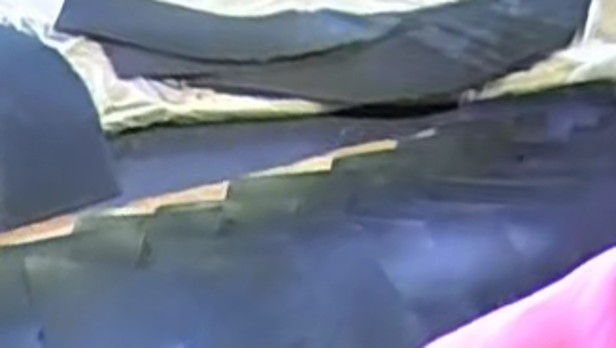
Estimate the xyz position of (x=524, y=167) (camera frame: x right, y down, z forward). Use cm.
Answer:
(10.3, -0.3, 54.8)

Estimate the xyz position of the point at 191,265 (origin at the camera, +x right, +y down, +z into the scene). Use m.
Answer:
(-0.048, 0.038, 0.471)

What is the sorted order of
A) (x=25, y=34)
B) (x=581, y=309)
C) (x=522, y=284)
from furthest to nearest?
(x=25, y=34), (x=522, y=284), (x=581, y=309)

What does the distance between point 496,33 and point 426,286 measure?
0.215 metres

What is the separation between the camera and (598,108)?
601mm

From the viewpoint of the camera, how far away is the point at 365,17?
2.122ft

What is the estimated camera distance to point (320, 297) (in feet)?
1.521

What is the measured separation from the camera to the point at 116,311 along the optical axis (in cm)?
44.5

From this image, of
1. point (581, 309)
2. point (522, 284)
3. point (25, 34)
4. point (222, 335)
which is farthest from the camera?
point (25, 34)

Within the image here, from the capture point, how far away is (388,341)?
0.446m

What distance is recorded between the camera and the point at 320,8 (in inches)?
25.77

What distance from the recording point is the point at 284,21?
25.38 inches

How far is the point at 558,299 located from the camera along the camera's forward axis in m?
0.311

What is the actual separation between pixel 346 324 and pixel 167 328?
0.233ft

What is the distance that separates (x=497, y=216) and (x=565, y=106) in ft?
0.354

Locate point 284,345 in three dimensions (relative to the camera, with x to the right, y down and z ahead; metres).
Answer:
(-0.009, 0.067, 0.443)

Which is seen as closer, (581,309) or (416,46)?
(581,309)

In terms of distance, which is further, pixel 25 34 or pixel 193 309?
pixel 25 34

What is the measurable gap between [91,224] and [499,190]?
190 millimetres

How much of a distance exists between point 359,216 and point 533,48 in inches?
7.40

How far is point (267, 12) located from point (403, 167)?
16.7cm

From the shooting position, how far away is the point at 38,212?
512mm

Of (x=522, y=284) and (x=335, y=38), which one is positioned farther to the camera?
(x=335, y=38)
